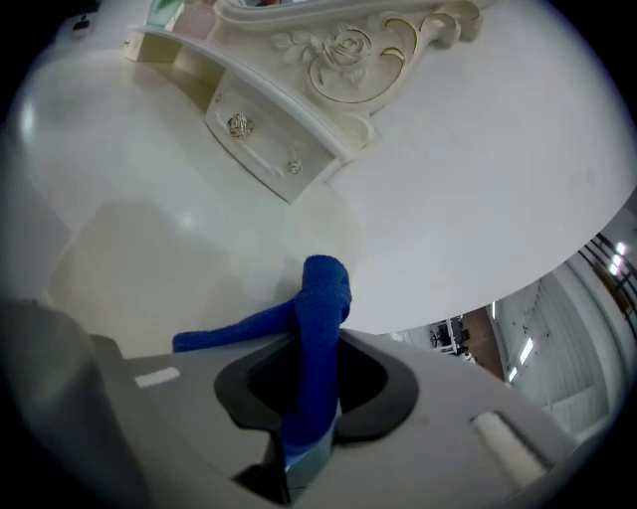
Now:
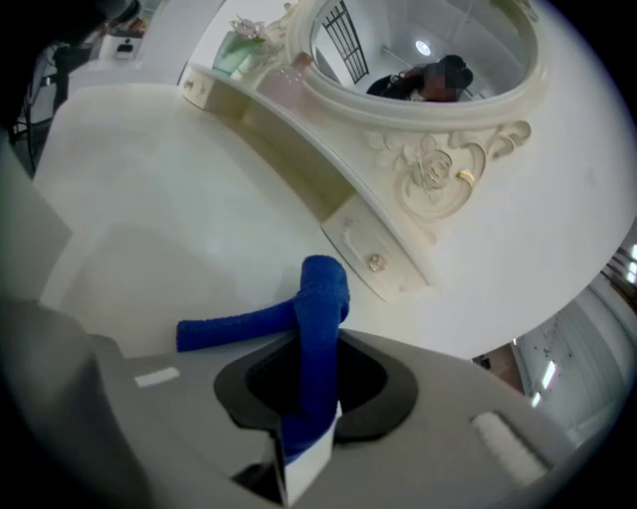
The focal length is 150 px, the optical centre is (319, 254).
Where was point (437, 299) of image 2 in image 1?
[386, 223]
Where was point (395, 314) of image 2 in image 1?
[301, 220]
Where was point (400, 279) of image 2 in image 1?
[276, 146]
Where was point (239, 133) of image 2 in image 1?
[163, 73]
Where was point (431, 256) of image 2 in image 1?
[363, 154]
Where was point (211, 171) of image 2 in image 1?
out of view
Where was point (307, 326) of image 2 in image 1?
on the gripper
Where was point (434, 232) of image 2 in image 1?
[360, 118]
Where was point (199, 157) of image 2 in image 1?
out of view
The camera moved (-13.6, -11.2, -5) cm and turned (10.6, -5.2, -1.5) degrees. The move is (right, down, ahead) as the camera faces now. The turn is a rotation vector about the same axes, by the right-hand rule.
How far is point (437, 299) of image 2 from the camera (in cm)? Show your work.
Same point in image 1: (386, 223)
Lens distortion: too large to triangulate
Depth by eye: about 29.3 cm
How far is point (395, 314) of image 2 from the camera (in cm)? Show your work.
Same point in image 1: (301, 220)
Lens distortion: too large to triangulate
Depth by eye: about 23.4 cm
